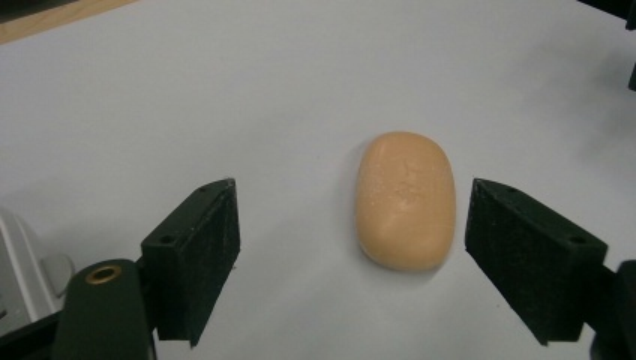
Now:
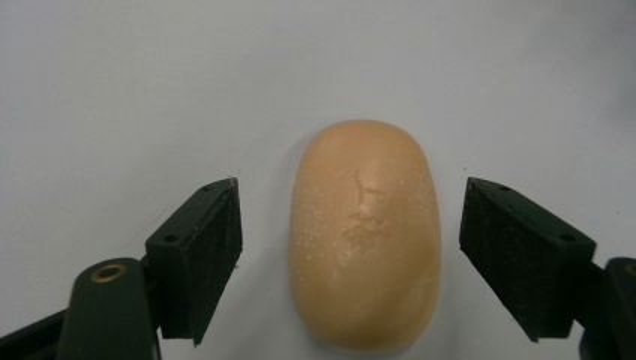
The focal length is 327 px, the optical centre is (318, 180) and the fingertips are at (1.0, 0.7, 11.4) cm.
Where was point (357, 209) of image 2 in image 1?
[405, 179]
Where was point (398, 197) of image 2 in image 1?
[430, 176]
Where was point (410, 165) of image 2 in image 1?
[438, 160]
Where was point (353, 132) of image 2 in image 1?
[401, 137]
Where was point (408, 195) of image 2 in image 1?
[437, 176]
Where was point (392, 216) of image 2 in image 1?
[426, 186]
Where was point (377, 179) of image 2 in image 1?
[417, 164]
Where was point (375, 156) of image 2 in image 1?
[416, 151]
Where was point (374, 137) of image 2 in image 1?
[415, 141]
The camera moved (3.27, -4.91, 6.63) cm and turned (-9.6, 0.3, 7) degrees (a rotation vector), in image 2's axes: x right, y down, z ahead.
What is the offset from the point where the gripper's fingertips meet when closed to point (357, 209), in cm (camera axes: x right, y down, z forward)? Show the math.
Same point in image 1: (405, 179)
Lens distortion: small
Without the rotation = (405, 179) rotated by (9.6, -0.3, -7) degrees = (401, 113)
Shift in y = 113 − 209 = -96 px
Pixels from centre = 113 − 180 = -67 px
Depth = (focal length × move down − pixels from centre × move ahead) / shift = (327 × (-4.91) − (-67) × 6.63) / (-96) = (-1605.57 − (-444.21)) / (-96) = -1161.36 / (-96) = 12.1 cm
Right of the camera = (x − centre x) × depth / focal length = (357 − 318) × 12.1 / 327 = 1.4 cm
Down from the camera = (y − centre y) × depth / focal length = (209 − 180) × 12.1 / 327 = 1.1 cm
From the fingertips = (right, down, depth) − fingertips = (1.4, 1.1, 12.1) − (1.0, 0.7, 11.4) = (0.4, 0.4, 0.7) cm
If I closed now, would that point be between the fingertips? maybe
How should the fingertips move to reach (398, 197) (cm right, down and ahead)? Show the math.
Same point in image 1: (430, 176)
Lens distortion: small
Without the rotation = (430, 176) rotated by (9.6, -0.3, -7) degrees = (426, 107)
Shift in y = 107 − 197 = -90 px
Pixels from centre = 107 − 180 = -73 px
Depth = (focal length × move down − pixels from centre × move ahead) / shift = (327 × (-4.91) − (-73) × 6.63) / (-90) = (-1605.57 − (-483.99)) / (-90) = -1121.58 / (-90) = 12.5 cm
Right of the camera = (x − centre x) × depth / focal length = (398 − 318) × 12.5 / 327 = 3.1 cm
Down from the camera = (y − centre y) × depth / focal length = (197 − 180) × 12.5 / 327 = 0.6 cm
From the fingertips = (right, down, depth) − fingertips = (3.1, 0.6, 12.5) − (1.0, 0.7, 11.4) = (2.1, -0.1, 1.1) cm
If I closed now, would that point be between the fingertips? maybe
